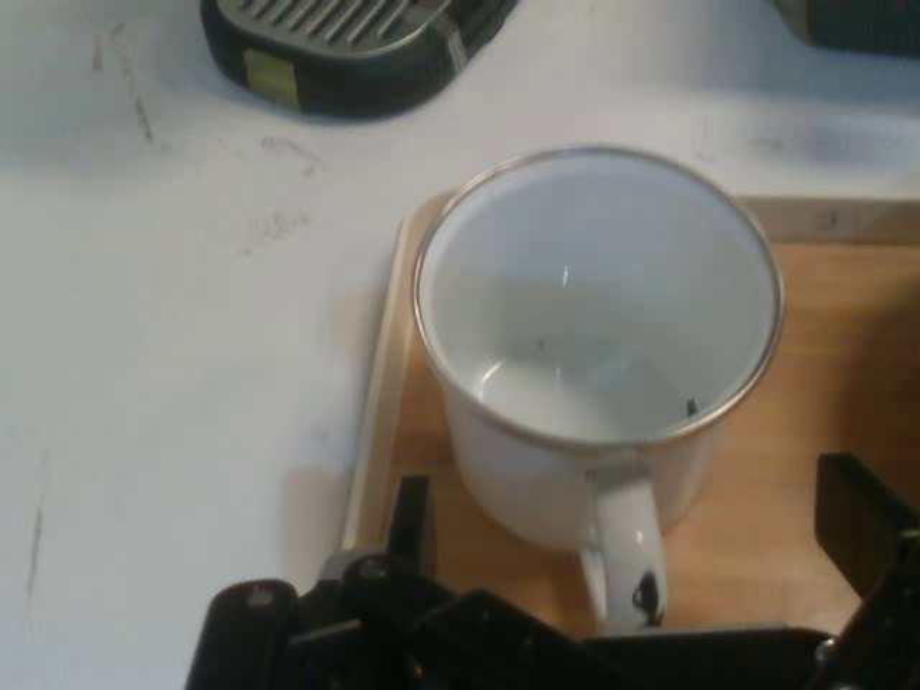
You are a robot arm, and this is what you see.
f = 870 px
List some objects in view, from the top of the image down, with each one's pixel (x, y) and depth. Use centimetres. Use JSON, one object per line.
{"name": "black plastic device", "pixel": [345, 58], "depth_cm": 33.5}
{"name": "white enamel mug", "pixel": [587, 319], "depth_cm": 26.0}
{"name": "wooden tray", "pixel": [844, 374], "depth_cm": 27.5}

